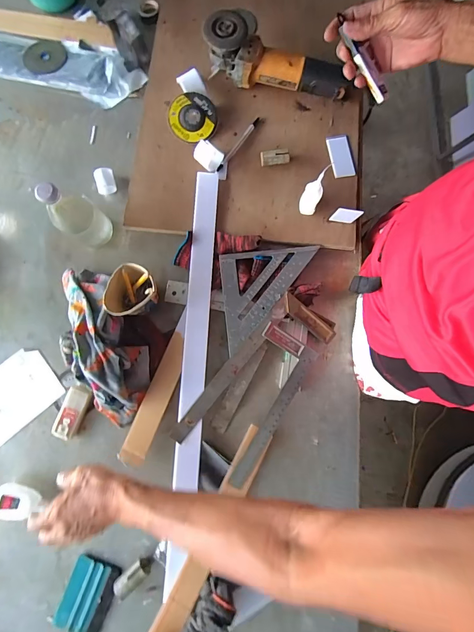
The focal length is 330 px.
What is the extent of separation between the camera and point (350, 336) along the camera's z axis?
58.8 centimetres

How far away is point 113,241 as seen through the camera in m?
0.604

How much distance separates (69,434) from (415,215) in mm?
600

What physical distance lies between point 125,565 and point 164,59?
899 mm

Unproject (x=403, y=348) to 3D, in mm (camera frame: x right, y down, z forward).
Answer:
(201, 36, 411)

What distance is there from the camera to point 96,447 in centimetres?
58.1

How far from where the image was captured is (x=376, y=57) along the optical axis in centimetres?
42.1

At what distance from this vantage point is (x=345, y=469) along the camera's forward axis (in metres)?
0.575

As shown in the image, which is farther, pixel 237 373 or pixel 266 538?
pixel 237 373

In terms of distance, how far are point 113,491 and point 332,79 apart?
0.734 m

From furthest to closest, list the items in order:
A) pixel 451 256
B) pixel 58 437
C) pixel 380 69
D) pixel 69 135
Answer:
pixel 69 135 → pixel 58 437 → pixel 380 69 → pixel 451 256

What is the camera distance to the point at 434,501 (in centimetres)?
119.2

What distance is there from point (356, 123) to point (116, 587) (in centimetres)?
87.4

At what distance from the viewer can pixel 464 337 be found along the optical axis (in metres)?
0.322

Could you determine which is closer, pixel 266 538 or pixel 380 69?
pixel 266 538

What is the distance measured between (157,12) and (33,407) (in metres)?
0.802

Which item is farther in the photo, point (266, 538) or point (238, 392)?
point (238, 392)

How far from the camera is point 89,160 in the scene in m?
0.610

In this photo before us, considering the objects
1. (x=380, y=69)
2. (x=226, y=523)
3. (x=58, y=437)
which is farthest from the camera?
(x=58, y=437)

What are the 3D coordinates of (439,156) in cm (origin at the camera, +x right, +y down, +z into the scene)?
(89.1, -71.2, 140.0)

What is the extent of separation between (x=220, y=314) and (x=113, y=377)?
0.656 ft

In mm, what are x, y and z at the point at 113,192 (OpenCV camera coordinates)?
(-233, -237, 596)

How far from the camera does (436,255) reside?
0.336m
